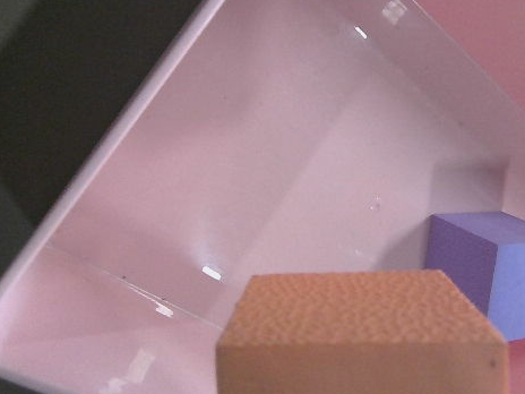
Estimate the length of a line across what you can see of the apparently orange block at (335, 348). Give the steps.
True size ~ 4.1 cm
Edges: (217, 348), (506, 348)
Size in the image = 506 - 217 = 289 px
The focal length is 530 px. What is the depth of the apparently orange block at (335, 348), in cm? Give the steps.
Distance from the camera = focal length * true size / size in the image = 530 * 4.1 / 289 = 7.5 cm
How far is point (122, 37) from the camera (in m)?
0.25
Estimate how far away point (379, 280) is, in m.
0.10
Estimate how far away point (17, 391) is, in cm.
26.4
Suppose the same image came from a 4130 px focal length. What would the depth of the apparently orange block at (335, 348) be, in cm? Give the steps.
Distance from the camera = focal length * true size / size in the image = 4130 * 4.1 / 289 = 58.6 cm
